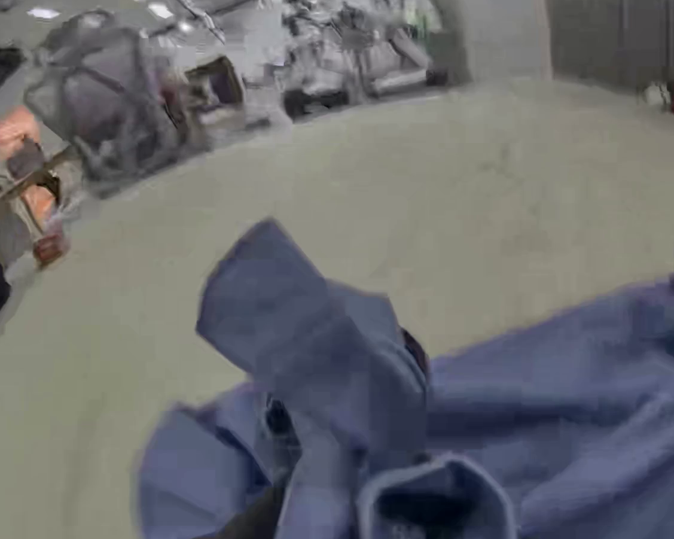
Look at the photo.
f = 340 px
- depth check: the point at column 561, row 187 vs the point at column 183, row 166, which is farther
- The point at column 183, row 166
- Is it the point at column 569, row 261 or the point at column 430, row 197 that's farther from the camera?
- The point at column 430, row 197
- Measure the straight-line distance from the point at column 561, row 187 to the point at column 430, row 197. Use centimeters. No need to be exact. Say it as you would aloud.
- Fourteen centimetres
